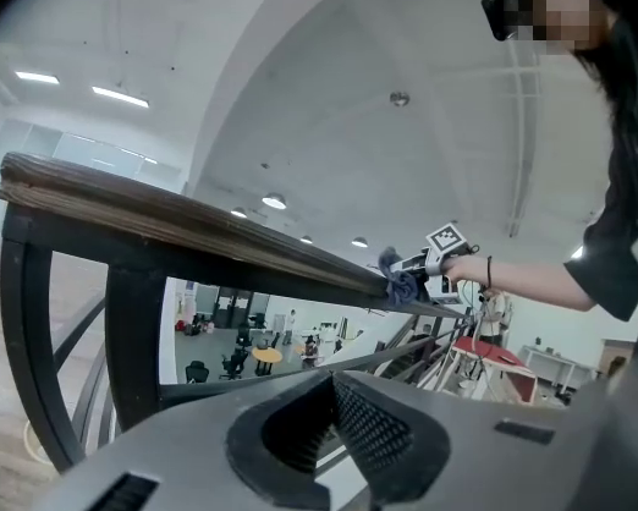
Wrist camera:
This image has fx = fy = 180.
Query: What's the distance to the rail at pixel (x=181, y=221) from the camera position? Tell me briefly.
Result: In this image, the depth of the rail at pixel (x=181, y=221) is roughly 0.164m.
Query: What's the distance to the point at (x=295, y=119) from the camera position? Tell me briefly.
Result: In this image, the depth of the point at (x=295, y=119) is roughly 2.945m.
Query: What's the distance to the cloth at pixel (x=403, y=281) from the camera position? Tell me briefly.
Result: In this image, the depth of the cloth at pixel (x=403, y=281) is roughly 0.422m.
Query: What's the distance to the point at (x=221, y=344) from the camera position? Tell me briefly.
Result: In this image, the depth of the point at (x=221, y=344) is roughly 6.460m.
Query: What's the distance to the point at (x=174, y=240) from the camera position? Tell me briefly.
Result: In this image, the depth of the point at (x=174, y=240) is roughly 0.161m.
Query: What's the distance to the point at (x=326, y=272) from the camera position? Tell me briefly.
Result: In this image, the depth of the point at (x=326, y=272) is roughly 0.301m.
